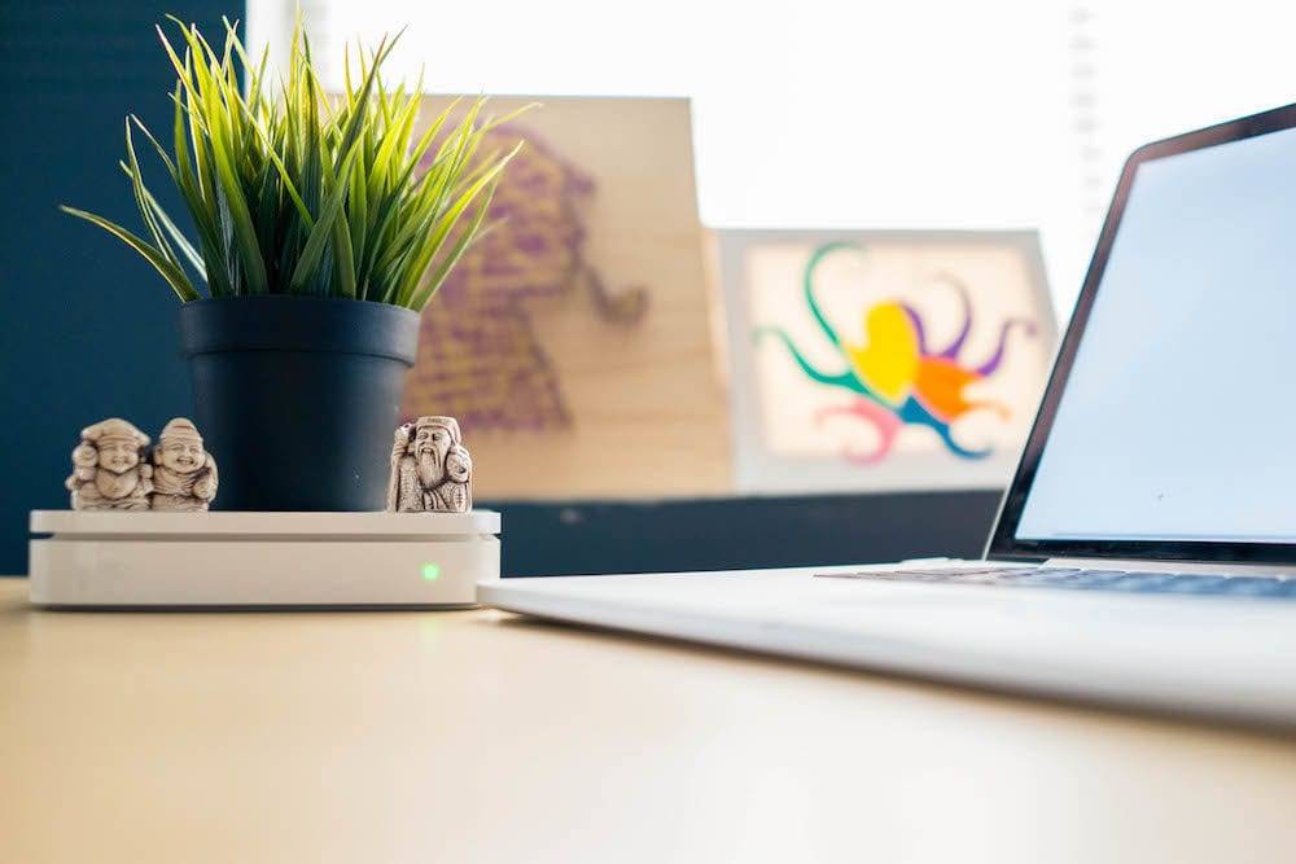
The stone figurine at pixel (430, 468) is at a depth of sixty-six centimetres.
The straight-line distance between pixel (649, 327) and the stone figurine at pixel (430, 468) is thirty-four centimetres.
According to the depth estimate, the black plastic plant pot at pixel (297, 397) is sixty-six centimetres from the camera.
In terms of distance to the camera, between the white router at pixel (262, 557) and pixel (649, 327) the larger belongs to pixel (649, 327).
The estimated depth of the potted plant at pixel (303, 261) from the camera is sixty-six centimetres.
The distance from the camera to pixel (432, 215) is sixty-nine centimetres.
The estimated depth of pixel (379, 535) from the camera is sixty-three centimetres.
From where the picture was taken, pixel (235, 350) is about sixty-six centimetres away.
